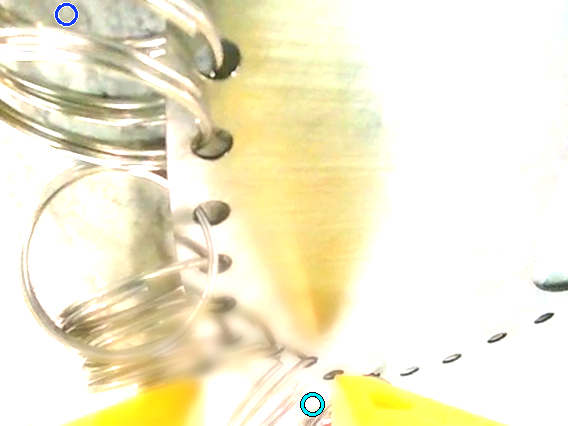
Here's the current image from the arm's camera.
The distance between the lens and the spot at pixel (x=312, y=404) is 11.6 cm.
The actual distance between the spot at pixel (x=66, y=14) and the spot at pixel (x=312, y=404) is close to 9.3 cm.
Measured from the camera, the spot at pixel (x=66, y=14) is 4.9 cm away.
